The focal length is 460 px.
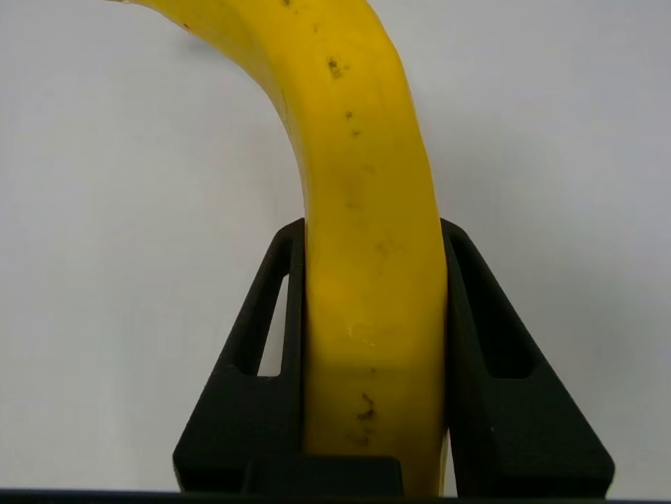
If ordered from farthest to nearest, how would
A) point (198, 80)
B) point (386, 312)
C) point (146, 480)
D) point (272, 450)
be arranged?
point (198, 80) → point (146, 480) → point (386, 312) → point (272, 450)

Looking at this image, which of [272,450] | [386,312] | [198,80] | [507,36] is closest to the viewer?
[272,450]

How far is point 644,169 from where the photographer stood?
0.207 m

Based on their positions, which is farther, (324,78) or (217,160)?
(217,160)

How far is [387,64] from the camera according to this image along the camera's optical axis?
8.8 centimetres

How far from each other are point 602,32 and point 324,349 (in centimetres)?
24.2

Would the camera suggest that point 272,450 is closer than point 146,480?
Yes

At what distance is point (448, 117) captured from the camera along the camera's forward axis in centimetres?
21.1

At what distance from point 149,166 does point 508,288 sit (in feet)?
0.520

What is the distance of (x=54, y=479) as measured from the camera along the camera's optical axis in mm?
152

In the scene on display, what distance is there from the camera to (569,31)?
233 mm

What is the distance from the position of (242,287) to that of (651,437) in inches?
6.40

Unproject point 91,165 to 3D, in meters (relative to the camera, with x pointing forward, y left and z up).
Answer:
(0.191, 0.105, 0.037)

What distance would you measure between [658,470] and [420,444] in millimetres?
134

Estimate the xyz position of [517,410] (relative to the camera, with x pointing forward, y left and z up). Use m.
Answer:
(0.070, -0.028, -0.024)

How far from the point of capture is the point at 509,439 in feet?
0.216

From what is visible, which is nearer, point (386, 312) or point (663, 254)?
point (386, 312)

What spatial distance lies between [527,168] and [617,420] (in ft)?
0.353

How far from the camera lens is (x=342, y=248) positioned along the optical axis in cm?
8.5

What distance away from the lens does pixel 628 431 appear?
0.168 meters

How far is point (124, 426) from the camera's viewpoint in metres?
0.159

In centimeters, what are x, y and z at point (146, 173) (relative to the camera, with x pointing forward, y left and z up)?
(19.1, 8.1, 3.3)

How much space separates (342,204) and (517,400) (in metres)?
0.045
